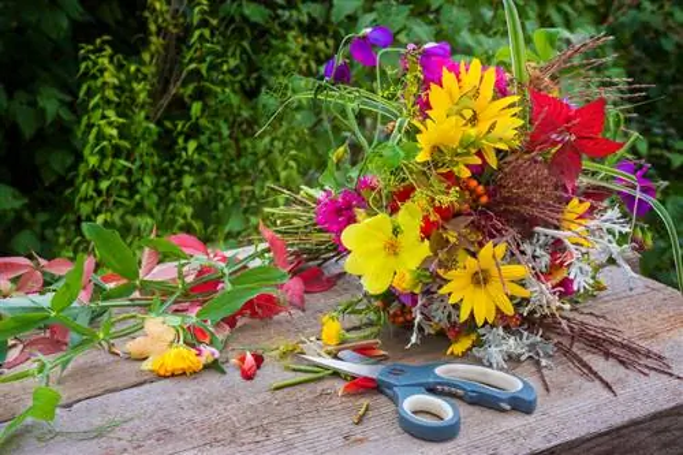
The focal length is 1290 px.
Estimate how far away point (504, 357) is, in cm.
117.4
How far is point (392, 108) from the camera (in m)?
1.21
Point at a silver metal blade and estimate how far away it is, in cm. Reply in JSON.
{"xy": [346, 366], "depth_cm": 114.0}
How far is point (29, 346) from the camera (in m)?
1.16
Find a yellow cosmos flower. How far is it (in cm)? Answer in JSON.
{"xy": [469, 116], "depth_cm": 114.7}
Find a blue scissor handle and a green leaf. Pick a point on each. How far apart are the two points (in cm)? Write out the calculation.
Blue scissor handle: pixel (465, 384), depth ≈ 110.6 cm
Green leaf: pixel (230, 302), depth ≈ 116.6 cm
Offset in the image plane ≈ 21.6 cm
Depth offset = 116.6 - 110.6 = 6.0 cm
Total distance = √(offset in the image plane² + depth offset²) = √(21.6² + 6.0²) = 22.4 cm
